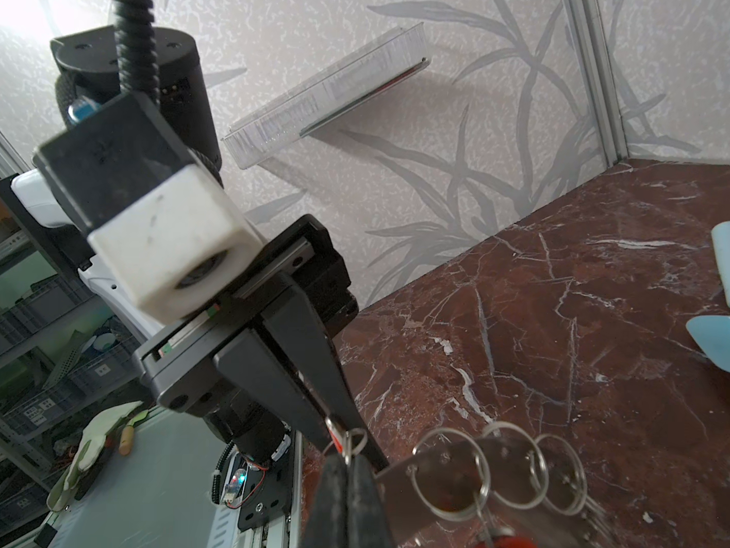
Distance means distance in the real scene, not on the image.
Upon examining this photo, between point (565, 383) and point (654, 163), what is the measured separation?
1.570ft

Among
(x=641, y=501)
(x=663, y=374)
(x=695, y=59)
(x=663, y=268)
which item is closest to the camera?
(x=641, y=501)

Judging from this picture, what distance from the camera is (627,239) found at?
0.51m

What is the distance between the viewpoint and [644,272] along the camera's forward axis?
0.45 meters

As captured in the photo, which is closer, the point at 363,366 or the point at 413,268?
the point at 363,366

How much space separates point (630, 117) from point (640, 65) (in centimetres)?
9.2

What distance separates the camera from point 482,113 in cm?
70.2

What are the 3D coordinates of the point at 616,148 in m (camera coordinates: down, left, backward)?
(-0.236, -0.501, -0.734)

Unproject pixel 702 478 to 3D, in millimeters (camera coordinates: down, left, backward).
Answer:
(136, -239, -266)

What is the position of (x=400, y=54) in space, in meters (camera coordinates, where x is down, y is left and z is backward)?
(-0.323, -0.053, -0.552)

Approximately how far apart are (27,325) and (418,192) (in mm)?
2282

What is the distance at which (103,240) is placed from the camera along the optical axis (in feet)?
0.24

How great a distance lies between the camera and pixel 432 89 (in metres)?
0.67

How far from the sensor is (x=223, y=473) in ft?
1.65

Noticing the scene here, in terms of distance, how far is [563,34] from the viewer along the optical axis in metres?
0.68

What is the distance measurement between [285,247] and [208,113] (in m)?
0.08

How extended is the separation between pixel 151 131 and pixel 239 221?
0.03 meters

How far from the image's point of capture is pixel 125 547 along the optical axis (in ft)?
1.55

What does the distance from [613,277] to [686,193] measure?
19.4 centimetres

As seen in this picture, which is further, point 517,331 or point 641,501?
point 517,331

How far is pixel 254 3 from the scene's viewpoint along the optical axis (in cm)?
58.3

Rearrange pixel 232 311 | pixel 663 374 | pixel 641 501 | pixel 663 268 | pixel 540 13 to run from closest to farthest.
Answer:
pixel 232 311 < pixel 641 501 < pixel 663 374 < pixel 663 268 < pixel 540 13

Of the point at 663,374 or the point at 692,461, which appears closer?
the point at 692,461
